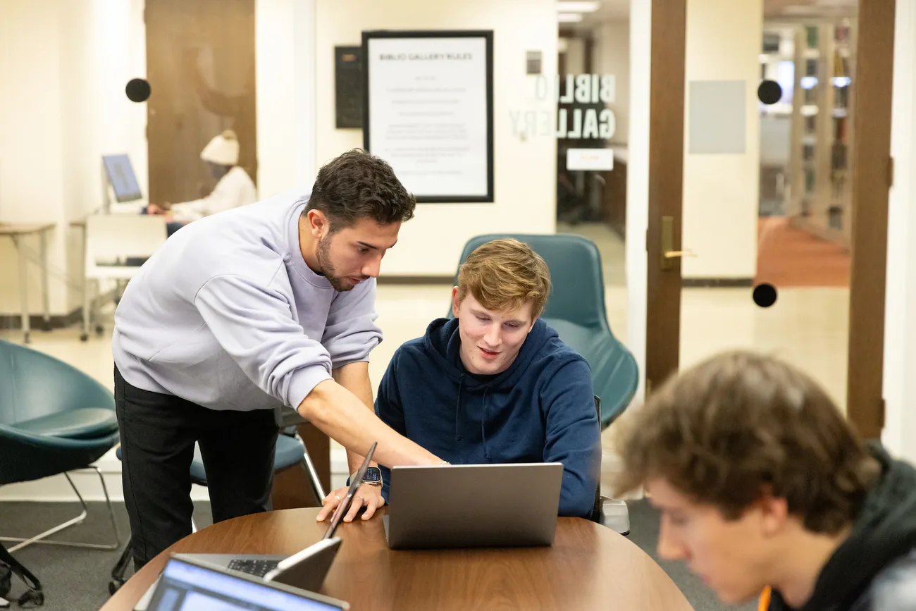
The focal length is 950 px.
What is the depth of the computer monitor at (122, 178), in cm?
404.7
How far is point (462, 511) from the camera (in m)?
1.652
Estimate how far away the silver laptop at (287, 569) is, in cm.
147.2
